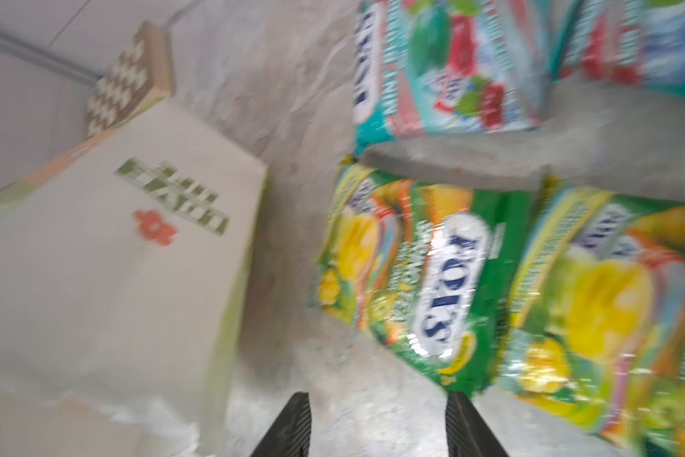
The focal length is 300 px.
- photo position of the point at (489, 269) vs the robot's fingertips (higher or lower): higher
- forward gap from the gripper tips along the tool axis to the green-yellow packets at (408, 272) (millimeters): 127
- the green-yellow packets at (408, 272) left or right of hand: right
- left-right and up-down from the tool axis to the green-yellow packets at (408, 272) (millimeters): right: 26, then down: 36
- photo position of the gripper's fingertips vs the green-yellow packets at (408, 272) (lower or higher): lower
